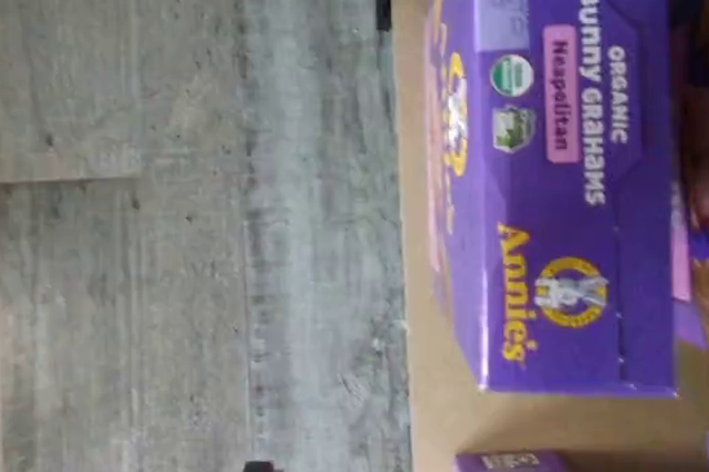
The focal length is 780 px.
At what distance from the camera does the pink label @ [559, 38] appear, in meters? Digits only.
0.181
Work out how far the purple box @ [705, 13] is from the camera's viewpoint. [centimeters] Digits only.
27.8
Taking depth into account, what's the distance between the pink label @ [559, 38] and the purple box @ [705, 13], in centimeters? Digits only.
12.8
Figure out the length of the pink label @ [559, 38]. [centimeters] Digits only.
3.2
